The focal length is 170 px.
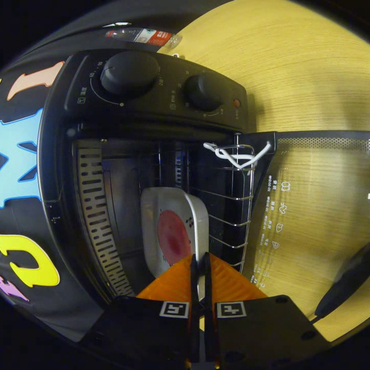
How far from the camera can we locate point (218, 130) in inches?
5.04

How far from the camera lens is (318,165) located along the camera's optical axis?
10.5cm

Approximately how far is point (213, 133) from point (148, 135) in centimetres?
5.4

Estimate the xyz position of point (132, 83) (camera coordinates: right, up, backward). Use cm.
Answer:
(-3.2, 6.6, -7.3)

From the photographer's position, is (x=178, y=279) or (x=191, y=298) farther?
(x=178, y=279)

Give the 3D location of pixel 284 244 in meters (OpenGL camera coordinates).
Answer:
(0.093, -0.066, -0.129)

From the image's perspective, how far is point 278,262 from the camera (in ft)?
0.427

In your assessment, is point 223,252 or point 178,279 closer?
point 178,279

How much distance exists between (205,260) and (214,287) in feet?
0.125

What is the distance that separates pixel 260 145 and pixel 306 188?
2.35 inches

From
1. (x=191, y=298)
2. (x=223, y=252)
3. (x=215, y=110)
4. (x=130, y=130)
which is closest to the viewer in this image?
(x=191, y=298)

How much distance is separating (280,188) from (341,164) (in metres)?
0.064

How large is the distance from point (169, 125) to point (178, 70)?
0.179ft

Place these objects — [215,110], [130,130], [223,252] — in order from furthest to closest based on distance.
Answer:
[223,252], [215,110], [130,130]

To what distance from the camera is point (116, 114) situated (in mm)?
82

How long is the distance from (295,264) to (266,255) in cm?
3.4

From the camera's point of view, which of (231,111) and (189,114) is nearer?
(189,114)

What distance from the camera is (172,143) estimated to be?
5.22 inches

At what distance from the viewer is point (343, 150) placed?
0.083 m

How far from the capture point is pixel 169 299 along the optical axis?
71mm

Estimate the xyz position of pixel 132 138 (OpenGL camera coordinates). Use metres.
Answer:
(-0.035, 0.035, -0.101)

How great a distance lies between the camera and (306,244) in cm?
11.0

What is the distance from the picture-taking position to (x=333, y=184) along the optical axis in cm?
9.3
